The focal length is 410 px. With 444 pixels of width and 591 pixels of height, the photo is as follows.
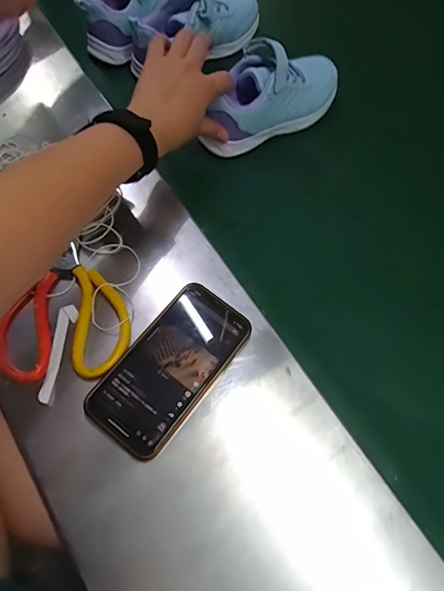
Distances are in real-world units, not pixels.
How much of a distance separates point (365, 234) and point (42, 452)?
42.3 centimetres

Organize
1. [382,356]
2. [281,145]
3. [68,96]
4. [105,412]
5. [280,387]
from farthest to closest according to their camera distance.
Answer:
[68,96]
[281,145]
[382,356]
[280,387]
[105,412]

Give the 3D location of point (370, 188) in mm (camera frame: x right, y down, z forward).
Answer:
(173, -125, 479)

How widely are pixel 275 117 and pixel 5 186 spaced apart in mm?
334

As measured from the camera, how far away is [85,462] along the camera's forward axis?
1.405 feet

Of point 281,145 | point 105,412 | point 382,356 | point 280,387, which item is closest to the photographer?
point 105,412

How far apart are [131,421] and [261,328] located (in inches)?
5.75

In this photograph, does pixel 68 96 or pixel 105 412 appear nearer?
pixel 105 412

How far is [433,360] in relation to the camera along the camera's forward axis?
0.436 meters

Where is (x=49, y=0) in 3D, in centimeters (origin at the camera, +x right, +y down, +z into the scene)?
(-28.5, -48.9, 68.1)

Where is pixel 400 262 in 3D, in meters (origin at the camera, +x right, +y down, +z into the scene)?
(0.205, -0.038, 0.474)

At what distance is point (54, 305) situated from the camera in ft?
1.312

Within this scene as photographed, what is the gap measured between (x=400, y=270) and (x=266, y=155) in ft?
0.690

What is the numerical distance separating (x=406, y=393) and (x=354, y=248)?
0.171 metres

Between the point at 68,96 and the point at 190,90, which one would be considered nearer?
the point at 190,90

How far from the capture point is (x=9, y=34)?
0.496 m

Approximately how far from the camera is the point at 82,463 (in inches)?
16.82

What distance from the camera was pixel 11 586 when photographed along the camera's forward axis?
379mm

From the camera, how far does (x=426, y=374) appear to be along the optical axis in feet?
1.421

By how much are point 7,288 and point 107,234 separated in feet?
0.617

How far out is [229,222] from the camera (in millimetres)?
483

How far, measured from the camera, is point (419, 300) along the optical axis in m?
0.461

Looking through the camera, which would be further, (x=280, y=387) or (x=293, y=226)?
(x=293, y=226)
